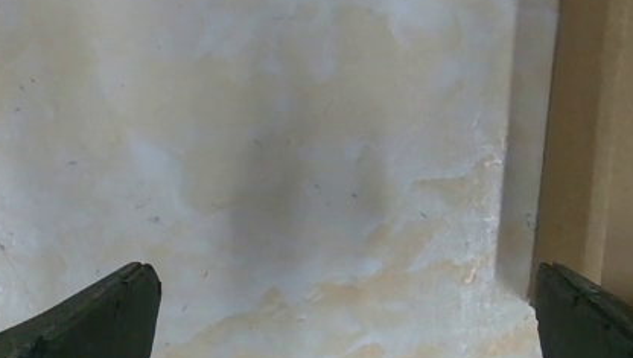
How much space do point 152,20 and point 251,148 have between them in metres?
0.046

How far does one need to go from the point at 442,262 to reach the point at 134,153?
0.100 m

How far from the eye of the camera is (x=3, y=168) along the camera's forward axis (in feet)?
0.626

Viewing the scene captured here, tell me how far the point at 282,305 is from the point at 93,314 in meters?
0.097

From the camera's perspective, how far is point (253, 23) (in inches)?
7.62

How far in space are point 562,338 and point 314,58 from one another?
10.8 cm

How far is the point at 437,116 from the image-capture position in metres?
0.203

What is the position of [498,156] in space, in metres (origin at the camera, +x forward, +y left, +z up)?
(0.206, -0.058, 0.007)

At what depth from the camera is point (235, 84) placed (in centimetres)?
19.5

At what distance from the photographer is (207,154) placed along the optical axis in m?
0.197

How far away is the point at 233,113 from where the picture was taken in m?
0.196

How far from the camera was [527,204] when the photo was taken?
0.209 meters

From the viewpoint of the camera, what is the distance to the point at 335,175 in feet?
0.661

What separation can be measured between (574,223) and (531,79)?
0.048m

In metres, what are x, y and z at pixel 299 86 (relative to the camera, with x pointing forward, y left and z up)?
(0.197, 0.005, 0.028)

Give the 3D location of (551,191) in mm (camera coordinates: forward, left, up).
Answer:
(200, -73, -4)

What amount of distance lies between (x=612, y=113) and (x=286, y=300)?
11.0cm

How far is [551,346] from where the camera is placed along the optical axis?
0.442 ft
